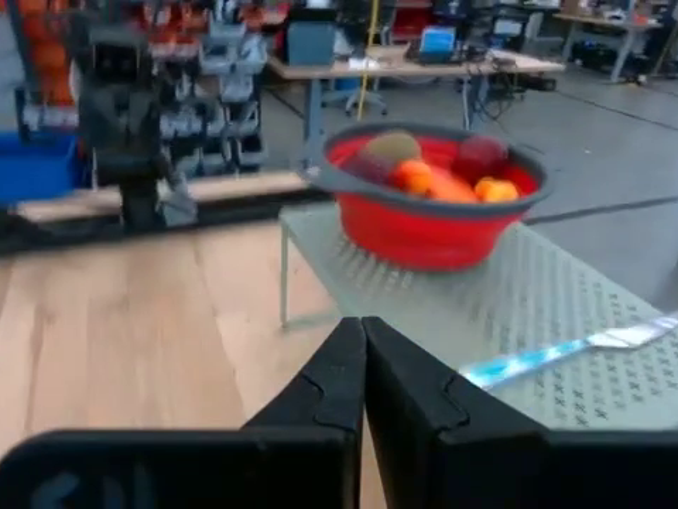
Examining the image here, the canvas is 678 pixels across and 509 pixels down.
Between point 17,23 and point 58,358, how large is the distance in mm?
2493

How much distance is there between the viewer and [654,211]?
122.36 inches

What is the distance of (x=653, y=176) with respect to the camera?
3649mm

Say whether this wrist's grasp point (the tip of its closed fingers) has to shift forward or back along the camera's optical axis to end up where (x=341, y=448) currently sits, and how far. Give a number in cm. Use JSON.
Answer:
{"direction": "back", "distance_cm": 7.6}

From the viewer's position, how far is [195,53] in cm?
213.9

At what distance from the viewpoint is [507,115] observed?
4.837 m

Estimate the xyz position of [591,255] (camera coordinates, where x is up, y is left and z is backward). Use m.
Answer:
(-0.004, -1.374, -2.546)

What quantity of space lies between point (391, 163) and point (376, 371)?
29.9 centimetres

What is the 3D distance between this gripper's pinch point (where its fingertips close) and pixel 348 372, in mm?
35

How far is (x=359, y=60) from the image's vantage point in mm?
2561

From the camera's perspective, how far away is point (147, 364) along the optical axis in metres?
0.472

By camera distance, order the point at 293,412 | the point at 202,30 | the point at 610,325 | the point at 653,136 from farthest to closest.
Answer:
the point at 653,136, the point at 202,30, the point at 610,325, the point at 293,412

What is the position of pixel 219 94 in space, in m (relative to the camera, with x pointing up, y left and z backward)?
(0.814, 0.609, -2.273)

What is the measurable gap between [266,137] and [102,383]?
11.108 feet

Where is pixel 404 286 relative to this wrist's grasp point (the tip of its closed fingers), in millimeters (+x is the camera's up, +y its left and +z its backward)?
(-7, -47, -259)

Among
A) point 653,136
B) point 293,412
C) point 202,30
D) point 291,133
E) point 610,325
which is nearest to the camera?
point 293,412

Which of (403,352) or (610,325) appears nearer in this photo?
(403,352)

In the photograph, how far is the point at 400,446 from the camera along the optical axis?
0.072m

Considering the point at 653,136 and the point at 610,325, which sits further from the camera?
the point at 653,136

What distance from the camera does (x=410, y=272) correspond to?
1.266 ft

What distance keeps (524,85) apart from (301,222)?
3389mm

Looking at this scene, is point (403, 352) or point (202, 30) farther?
point (202, 30)

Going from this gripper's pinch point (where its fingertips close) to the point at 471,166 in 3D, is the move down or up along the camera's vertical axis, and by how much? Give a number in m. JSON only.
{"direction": "up", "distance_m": 0.100}

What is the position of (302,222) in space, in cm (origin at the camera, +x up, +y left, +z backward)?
(3.1, 3.6, -44.2)

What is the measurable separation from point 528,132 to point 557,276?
14.696 ft

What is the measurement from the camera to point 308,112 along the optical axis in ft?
9.248

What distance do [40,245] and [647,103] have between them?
6532 mm
